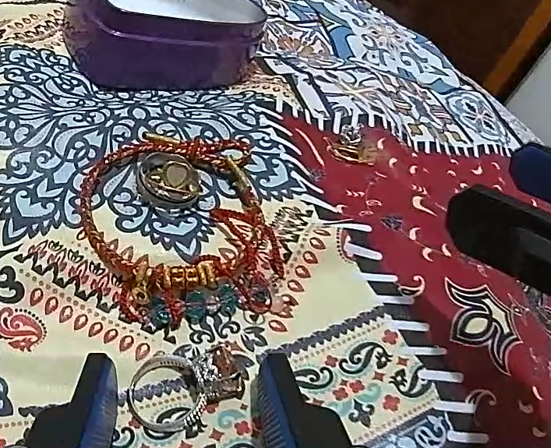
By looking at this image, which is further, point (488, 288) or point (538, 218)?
point (488, 288)

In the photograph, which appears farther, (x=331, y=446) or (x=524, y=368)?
(x=524, y=368)

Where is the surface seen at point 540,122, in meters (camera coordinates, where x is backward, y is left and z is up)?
(-1.134, -0.726, 0.274)

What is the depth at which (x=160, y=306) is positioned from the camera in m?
0.133

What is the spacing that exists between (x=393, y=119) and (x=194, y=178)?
0.150 meters

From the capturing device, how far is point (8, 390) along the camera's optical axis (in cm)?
10.5

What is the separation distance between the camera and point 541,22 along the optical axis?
40.69 inches

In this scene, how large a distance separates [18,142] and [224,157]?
0.073 metres

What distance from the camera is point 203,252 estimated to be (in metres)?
0.141

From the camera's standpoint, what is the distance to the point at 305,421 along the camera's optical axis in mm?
92

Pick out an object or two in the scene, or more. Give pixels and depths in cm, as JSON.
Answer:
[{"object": "open purple heart-shaped tin", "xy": [164, 33], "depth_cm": 18.0}, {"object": "round gold pendant", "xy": [168, 179], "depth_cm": 15.5}]

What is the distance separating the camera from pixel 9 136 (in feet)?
0.472

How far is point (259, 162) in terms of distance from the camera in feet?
0.583

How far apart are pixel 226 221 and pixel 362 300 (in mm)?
50

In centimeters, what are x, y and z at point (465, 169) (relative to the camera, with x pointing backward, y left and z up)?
(-29.1, -12.3, 3.5)

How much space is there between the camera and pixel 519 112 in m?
1.193

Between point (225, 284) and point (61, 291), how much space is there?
4.9cm

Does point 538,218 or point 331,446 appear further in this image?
point 538,218
